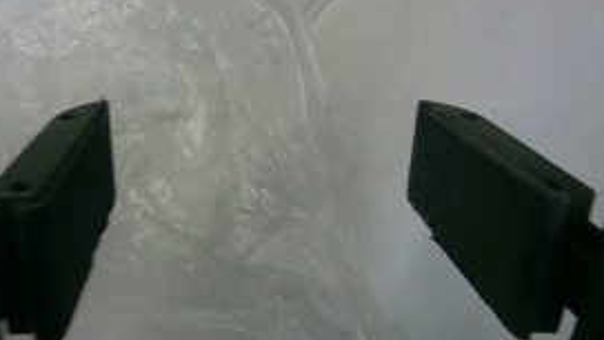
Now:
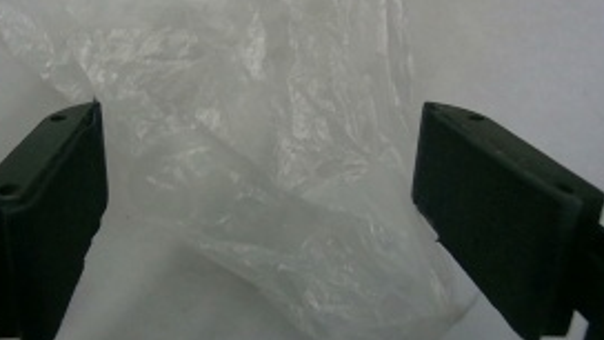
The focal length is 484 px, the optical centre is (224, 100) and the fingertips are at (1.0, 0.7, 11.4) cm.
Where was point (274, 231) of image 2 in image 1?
[225, 293]
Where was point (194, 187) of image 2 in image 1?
[147, 266]
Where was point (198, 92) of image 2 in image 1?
[151, 165]
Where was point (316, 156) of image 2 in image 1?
[264, 214]
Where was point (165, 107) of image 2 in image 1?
[121, 186]
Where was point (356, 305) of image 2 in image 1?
out of view
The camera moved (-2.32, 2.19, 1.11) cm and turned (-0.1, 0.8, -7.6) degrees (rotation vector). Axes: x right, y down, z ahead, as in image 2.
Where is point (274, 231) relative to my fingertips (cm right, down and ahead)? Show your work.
Same point in image 1: (225, 293)
Lens distortion: small
With the camera's turn undone = (225, 293) rotated by (0.1, -0.8, 7.6) degrees = (193, 290)
Shift in x = 193 - 274 = -81 px
Pixels from centre = 193 - 224 = -31 px
Depth = (focal length × move right - pixels from centre × move ahead) / shift = (484 × (-2.32) - (-31) × 1.11) / (-81) = (-1122.88 - (-34.41)) / (-81) = -1088.47 / (-81) = 13.4 cm
Right of the camera = (x - centre x) × depth / focal length = (274 - 224) × 13.4 / 484 = 1.4 cm
Down from the camera = (y - centre y) × depth / focal length = (231 - 100) × 13.4 / 484 = 3.6 cm
From the fingertips = (right, down, depth) - fingertips = (1.4, 3.6, 13.4) - (1.0, 0.7, 11.4) = (0.4, 2.9, 2.0) cm
Is that point where the fingertips would close? no
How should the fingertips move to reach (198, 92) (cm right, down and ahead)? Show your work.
Same point in image 1: (151, 165)
Lens distortion: small
With the camera's turn undone = (151, 165) rotated by (0.1, -0.8, 7.6) degrees = (136, 154)
Shift in x = 136 - 198 = -62 px
Pixels from centre = 136 - 224 = -88 px
Depth = (focal length × move right - pixels from centre × move ahead) / shift = (484 × (-2.32) - (-88) × 1.11) / (-62) = (-1122.88 - (-97.68)) / (-62) = -1025.2 / (-62) = 16.5 cm
Right of the camera = (x - centre x) × depth / focal length = (198 - 224) × 16.5 / 484 = -0.9 cm
Down from the camera = (y - centre y) × depth / focal length = (92 - 100) × 16.5 / 484 = -0.3 cm
From the fingertips = (right, down, depth) - fingertips = (-0.9, -0.3, 16.5) - (1.0, 0.7, 11.4) = (-1.9, -1.0, 5.1) cm
Is that point where the fingertips would close? no
